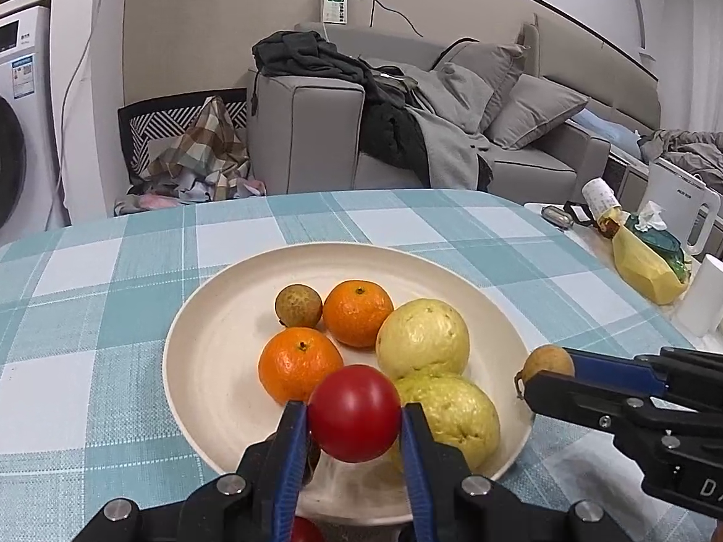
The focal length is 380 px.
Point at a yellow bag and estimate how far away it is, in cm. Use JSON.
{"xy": [640, 267], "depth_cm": 47.8}
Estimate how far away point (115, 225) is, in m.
0.316
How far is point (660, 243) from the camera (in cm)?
49.7
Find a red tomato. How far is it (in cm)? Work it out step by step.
Location: (355, 407)
Opposite edges: (354, 364), (354, 461)
Apparent size = 461 - 364 = 97 px
Physical size ~ 3.2 cm
Distance from the camera = focal length * physical size / apparent size = 380 * 3.2 / 97 = 12.5 cm
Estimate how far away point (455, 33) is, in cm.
131.9
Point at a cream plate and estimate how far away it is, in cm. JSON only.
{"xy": [221, 407], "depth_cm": 17.7}
